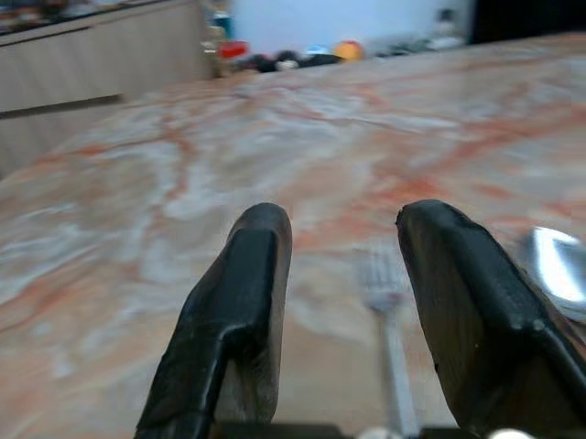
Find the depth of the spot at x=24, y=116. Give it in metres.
0.951 metres
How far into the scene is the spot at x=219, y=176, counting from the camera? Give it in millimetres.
388 millimetres
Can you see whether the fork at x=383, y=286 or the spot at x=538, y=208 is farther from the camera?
the spot at x=538, y=208
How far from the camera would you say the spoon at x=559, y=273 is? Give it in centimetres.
18.6 centimetres
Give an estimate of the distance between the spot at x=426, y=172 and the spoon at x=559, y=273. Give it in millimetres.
157 millimetres
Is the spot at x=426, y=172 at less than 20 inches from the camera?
yes
